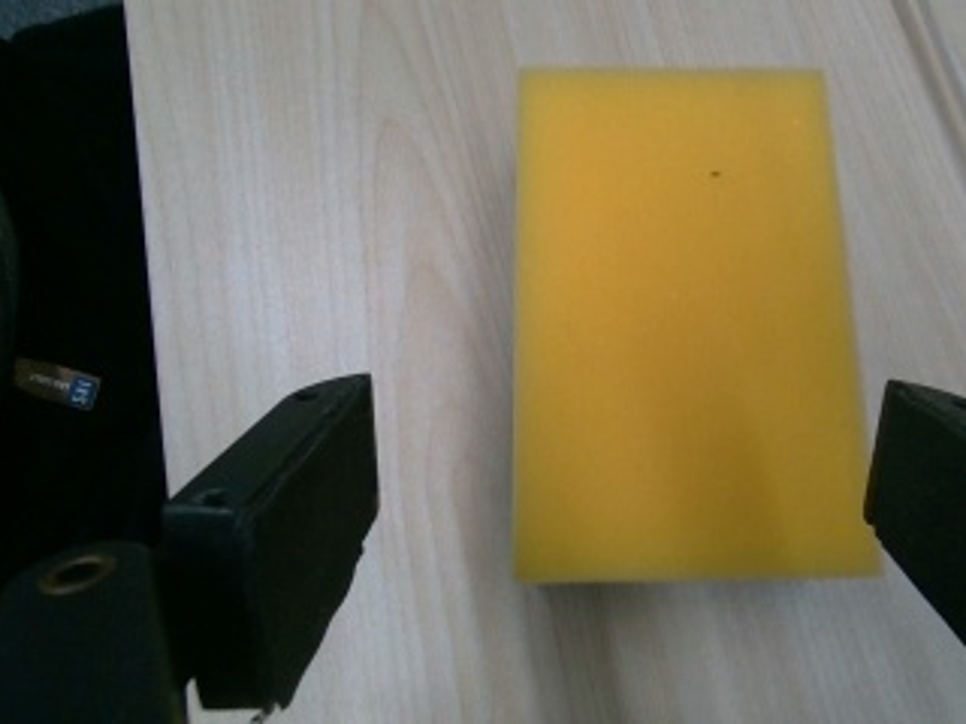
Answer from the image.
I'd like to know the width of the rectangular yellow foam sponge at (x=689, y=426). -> Maybe 0.066 m.
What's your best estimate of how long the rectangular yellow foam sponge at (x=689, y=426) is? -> 0.105 m.
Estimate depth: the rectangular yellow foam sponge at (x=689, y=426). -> The depth is 0.125 m.
